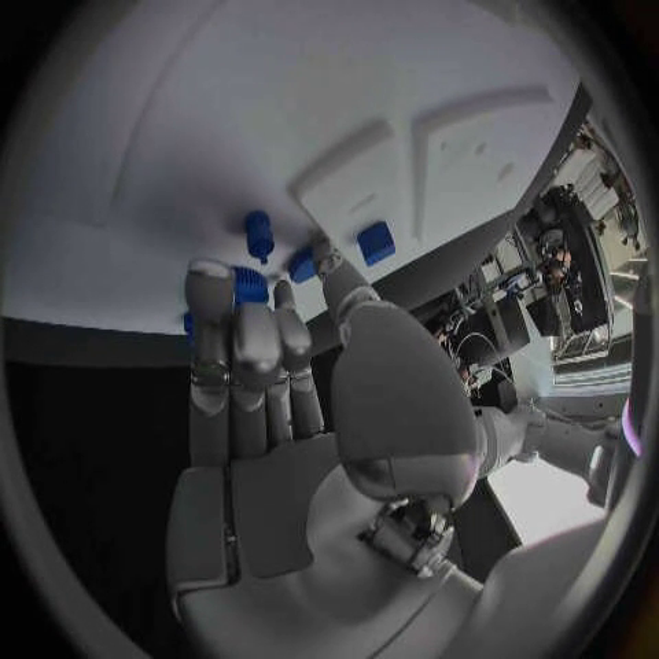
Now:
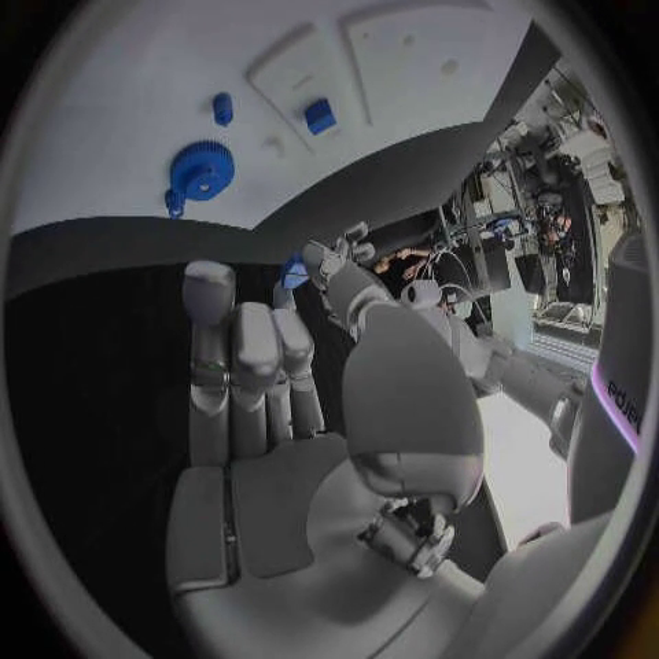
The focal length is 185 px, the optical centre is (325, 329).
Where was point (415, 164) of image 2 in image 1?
[445, 260]
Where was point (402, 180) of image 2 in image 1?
[431, 276]
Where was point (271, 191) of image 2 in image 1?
[303, 309]
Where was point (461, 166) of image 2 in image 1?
[485, 249]
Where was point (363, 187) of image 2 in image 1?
[393, 290]
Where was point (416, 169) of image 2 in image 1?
[445, 264]
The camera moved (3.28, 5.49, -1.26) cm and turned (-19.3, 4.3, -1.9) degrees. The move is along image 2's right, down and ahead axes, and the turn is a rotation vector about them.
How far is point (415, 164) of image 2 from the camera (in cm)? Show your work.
In image 1: (445, 260)
Lens distortion: too large to triangulate
Depth by eye ≈ 24.2 cm
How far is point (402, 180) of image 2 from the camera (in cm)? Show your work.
In image 1: (431, 276)
Lens distortion: too large to triangulate
Depth by eye ≈ 29.7 cm
